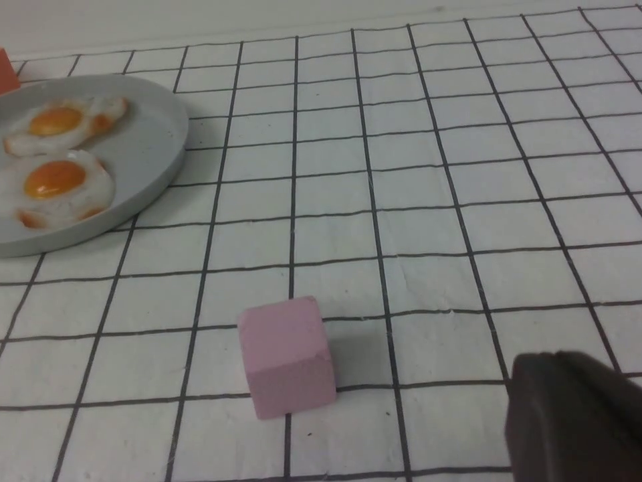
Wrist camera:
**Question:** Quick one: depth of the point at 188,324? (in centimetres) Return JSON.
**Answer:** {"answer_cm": 30.4}

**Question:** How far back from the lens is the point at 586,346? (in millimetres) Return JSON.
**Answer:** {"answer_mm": 277}

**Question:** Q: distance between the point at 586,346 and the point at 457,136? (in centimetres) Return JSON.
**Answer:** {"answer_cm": 17.8}

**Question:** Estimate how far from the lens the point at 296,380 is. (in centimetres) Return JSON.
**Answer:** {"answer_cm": 24.4}

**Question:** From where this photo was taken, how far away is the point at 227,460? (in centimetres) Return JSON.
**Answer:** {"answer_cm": 24.9}

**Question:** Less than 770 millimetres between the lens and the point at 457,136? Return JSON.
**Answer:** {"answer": true}

